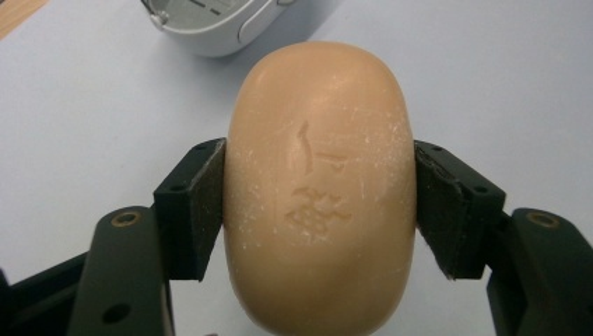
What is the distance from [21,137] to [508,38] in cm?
35.7

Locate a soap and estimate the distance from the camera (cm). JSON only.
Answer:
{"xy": [320, 189], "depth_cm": 8.1}

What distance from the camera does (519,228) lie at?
67 mm

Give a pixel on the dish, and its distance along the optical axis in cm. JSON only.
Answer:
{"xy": [210, 27], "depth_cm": 17.7}

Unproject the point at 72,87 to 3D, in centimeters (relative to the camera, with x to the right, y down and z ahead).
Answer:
(-16.9, -6.1, 22.7)

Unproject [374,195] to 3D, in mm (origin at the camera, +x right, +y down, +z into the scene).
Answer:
(21, 7, 84)

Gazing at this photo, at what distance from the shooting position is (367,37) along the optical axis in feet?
0.73

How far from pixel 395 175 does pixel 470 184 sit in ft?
0.06

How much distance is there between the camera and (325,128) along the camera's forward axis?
0.09m

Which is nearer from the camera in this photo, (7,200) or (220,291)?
(220,291)

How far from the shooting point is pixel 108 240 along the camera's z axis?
65mm

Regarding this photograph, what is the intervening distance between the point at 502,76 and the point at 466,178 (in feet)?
0.57

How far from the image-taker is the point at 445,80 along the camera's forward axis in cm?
20.9

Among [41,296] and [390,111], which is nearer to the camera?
[41,296]

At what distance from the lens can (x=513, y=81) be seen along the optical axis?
0.674 ft

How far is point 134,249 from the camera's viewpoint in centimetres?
6.2

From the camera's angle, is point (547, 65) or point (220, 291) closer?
point (220, 291)

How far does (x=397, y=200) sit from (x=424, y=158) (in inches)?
0.71

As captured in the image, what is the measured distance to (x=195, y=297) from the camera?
18.2 cm
